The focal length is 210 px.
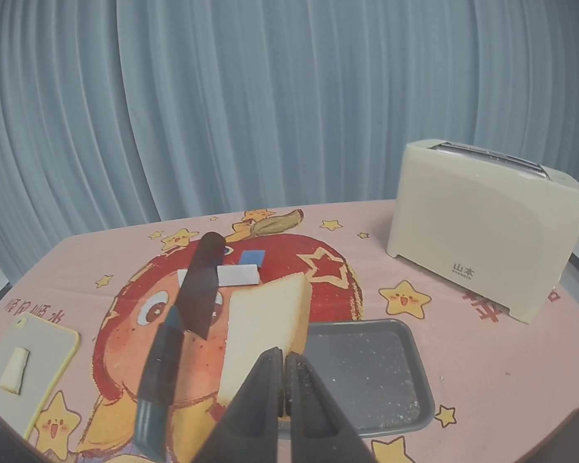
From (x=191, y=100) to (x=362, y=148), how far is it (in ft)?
2.522

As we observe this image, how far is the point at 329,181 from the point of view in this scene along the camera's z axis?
0.962m

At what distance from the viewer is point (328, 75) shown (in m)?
0.735

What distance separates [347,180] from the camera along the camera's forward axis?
3.196ft

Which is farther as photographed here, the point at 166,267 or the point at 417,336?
the point at 166,267

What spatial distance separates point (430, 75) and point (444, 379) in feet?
3.509

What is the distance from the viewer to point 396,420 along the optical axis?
11.9 cm

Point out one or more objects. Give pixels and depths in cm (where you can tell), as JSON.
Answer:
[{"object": "knife", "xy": [167, 357], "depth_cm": 13.5}, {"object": "grey tray", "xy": [378, 378], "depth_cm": 15.5}, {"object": "toaster", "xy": [486, 232]}]

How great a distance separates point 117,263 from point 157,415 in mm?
366

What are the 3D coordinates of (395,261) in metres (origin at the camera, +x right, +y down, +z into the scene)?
(0.154, 0.042, 0.293)

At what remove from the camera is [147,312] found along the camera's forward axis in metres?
0.245

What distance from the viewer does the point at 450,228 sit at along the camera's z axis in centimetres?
21.5

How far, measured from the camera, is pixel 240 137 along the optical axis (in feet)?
2.839

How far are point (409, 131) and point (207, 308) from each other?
101.5cm

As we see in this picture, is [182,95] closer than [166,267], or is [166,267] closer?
[166,267]

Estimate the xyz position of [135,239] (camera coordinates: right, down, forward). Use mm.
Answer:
(-358, 16, 434)

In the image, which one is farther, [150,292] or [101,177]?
[101,177]

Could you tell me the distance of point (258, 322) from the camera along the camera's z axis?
0.109 m
